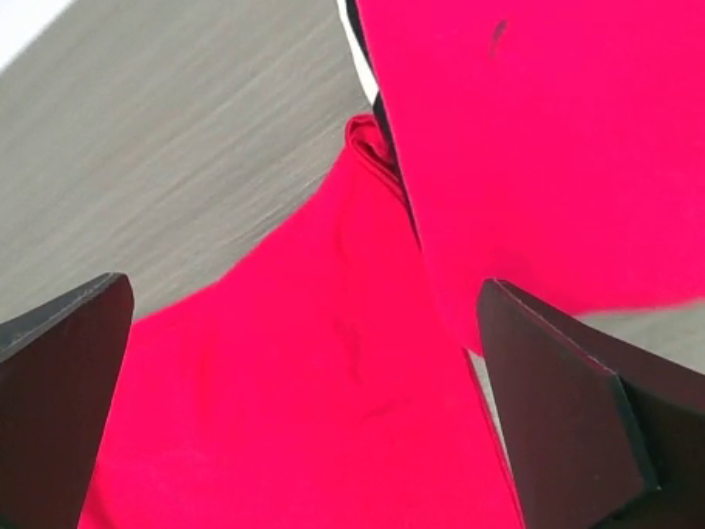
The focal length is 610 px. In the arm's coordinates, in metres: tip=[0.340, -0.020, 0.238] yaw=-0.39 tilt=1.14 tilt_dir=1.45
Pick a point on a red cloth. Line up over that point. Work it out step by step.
Red cloth: at (300, 436)
Where the gripper would land: (461, 313)
Offset right in the image ≈ -0.131 m
Offset up in the image ≈ -0.072 m
Image right, in the arm's axes = (cos(yaw), sin(yaw)) = (cos(-0.39), sin(-0.39)) = (0.925, -0.380)
Image up, in the arm's axes = (-sin(yaw), cos(yaw)) = (0.380, 0.925)
Move = offset right · image right + offset up · image up = -0.131 · (0.925, -0.380) + (-0.072) · (0.380, 0.925) = (-0.149, -0.017) m
New position = tip + move = (0.340, -0.020) + (-0.149, -0.017) = (0.191, -0.037) m
Length of the move = √((-0.149)² + (-0.017)²) = 0.150 m
Lined up already (within 0.02 m)? 0.150 ≥ 0.02, so no
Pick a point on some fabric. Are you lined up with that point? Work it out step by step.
Fabric: at (582, 25)
Where the gripper would land: (461, 313)
Offset right in the image ≈ 0.060 m
Offset up in the image ≈ 0.115 m
Image right, in the arm's axes = (cos(yaw), sin(yaw)) = (cos(-0.39), sin(-0.39)) = (0.925, -0.380)
Image up, in the arm's axes = (-sin(yaw), cos(yaw)) = (0.380, 0.925)
Move = offset right · image right + offset up · image up = 0.060 · (0.925, -0.380) + 0.115 · (0.380, 0.925) = (0.099, 0.084) m
New position = tip + move = (0.340, -0.020) + (0.099, 0.084) = (0.439, 0.064) m
Length of the move = √(0.099² + 0.084²) = 0.130 m
Lined up (within 0.02 m)? 0.130 ≥ 0.02, so no
